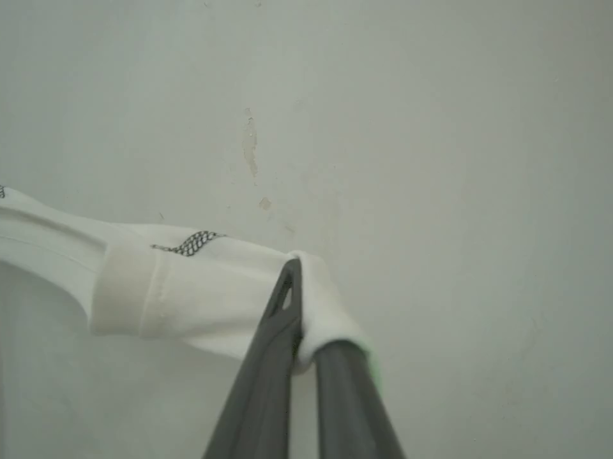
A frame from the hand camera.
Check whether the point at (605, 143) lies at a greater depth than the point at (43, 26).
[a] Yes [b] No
[b] No
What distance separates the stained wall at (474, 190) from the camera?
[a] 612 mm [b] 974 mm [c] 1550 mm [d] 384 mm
[d] 384 mm
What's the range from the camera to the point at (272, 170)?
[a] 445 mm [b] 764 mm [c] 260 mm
[a] 445 mm
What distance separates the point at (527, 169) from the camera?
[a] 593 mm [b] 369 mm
[b] 369 mm
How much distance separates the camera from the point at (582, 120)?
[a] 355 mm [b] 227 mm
[a] 355 mm
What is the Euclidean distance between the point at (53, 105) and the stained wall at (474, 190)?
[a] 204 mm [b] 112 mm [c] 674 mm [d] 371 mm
[c] 674 mm
